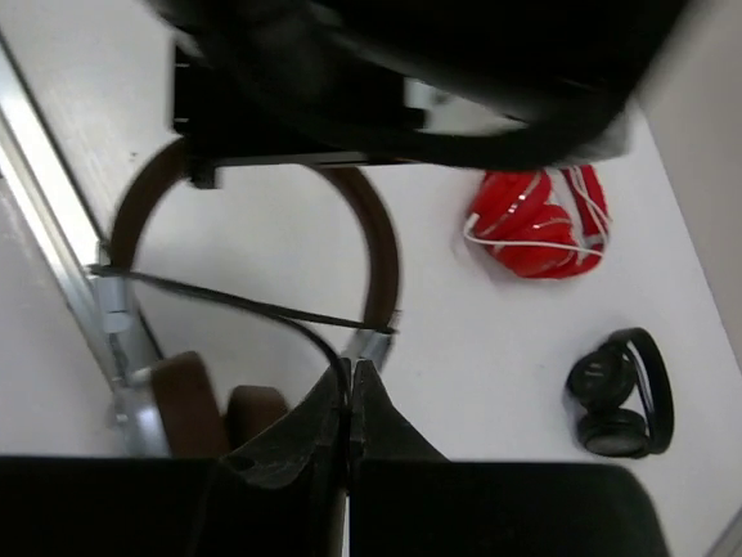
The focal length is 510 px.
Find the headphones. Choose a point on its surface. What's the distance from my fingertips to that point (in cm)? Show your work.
Where the fingertips would meet: pixel (352, 370), depth ≈ 14.9 cm
Headphones: pixel (628, 363), depth ≈ 54.1 cm
Ahead = object depth - fingertip depth = 54.1 - 14.9 = 39.2 cm
Right of the fingertips ≈ 28.2 cm
Down from the fingertips ≈ 4.4 cm
Total distance = sqrt(ahead^2 + right^2 + down^2) = sqrt(39.2^2 + 28.2^2 + 4.4^2) = 48.5 cm
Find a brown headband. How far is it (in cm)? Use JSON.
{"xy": [165, 170], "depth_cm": 23.0}
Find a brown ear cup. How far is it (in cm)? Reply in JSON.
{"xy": [256, 408], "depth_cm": 26.3}
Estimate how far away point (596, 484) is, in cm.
3.2
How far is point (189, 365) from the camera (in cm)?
24.2
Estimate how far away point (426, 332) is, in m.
0.495
